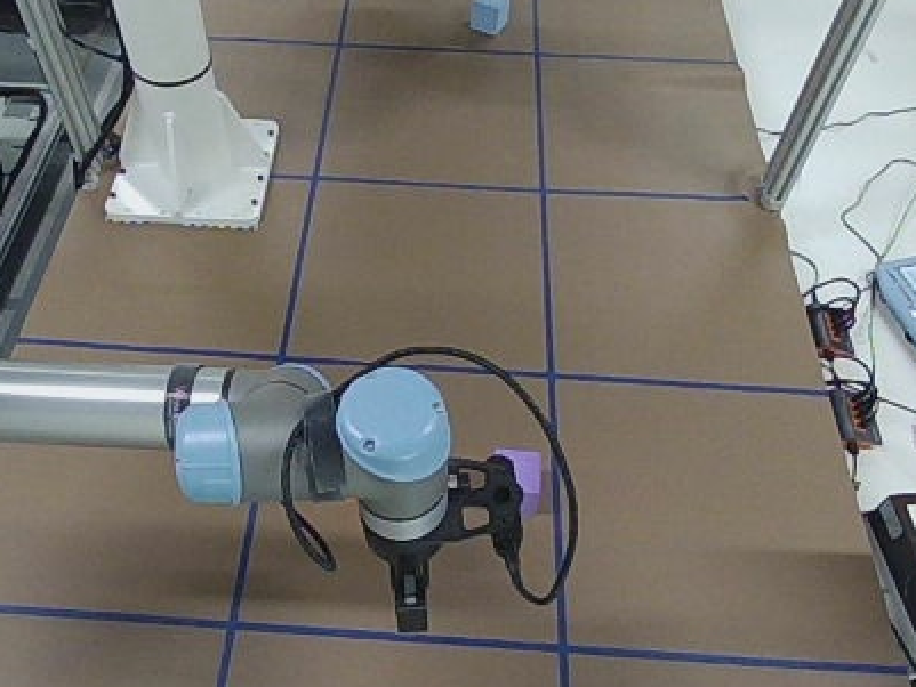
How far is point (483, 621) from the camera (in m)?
1.024
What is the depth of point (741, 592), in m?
1.044
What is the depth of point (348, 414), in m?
0.568
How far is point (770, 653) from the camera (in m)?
1.000
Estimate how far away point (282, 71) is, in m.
1.646
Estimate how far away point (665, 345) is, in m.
1.268
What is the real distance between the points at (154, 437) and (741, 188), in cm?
115.9
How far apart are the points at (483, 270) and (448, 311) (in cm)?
10.5
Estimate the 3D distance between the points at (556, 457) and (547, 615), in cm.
22.3
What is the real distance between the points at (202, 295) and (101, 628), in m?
0.530
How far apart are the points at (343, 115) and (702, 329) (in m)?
0.763
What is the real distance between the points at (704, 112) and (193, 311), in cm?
101.7
